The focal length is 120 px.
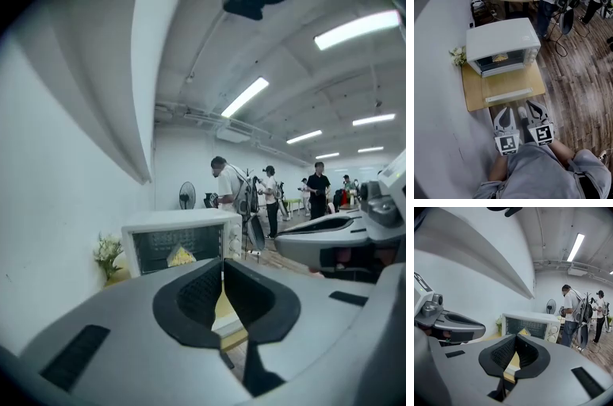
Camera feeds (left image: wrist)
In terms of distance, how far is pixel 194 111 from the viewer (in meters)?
2.505

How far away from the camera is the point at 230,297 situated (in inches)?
3.59

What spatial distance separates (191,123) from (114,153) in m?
3.199

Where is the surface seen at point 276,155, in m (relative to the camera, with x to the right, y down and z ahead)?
(3.057, -2.058, 4.267)

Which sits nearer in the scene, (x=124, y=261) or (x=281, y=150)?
(x=124, y=261)

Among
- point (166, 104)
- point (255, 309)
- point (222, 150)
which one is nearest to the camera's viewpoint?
point (255, 309)

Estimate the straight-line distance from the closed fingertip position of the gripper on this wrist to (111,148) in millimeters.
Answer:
859

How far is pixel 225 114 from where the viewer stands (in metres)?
2.261

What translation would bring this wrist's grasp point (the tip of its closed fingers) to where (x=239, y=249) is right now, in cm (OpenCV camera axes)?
(12.2, 14.0, 34.8)

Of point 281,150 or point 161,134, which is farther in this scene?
point 281,150

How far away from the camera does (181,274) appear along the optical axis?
7.7cm

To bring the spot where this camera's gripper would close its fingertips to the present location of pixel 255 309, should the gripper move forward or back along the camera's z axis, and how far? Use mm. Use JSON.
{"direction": "back", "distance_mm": 48}

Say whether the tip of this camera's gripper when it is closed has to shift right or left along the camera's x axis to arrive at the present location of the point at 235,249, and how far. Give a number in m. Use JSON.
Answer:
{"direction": "right", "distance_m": 0.101}

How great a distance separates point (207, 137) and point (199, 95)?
145.1 centimetres

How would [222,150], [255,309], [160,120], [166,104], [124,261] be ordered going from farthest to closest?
1. [222,150]
2. [160,120]
3. [166,104]
4. [124,261]
5. [255,309]

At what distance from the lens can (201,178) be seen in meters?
3.391

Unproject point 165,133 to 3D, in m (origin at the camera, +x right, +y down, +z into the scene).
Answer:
(-1.097, -1.934, 3.060)

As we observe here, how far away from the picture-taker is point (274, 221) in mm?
2448

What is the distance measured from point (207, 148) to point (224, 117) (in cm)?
100.8

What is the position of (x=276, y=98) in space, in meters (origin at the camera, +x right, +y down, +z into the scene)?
(1.585, -2.423, 1.860)

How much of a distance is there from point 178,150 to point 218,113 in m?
1.470

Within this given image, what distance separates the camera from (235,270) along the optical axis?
0.286 ft

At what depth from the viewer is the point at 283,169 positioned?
440.3 cm

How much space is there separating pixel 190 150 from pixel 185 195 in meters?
1.341

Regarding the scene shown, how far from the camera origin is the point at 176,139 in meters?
3.157

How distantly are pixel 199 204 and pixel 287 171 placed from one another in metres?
4.280

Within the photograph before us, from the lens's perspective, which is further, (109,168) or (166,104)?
(166,104)
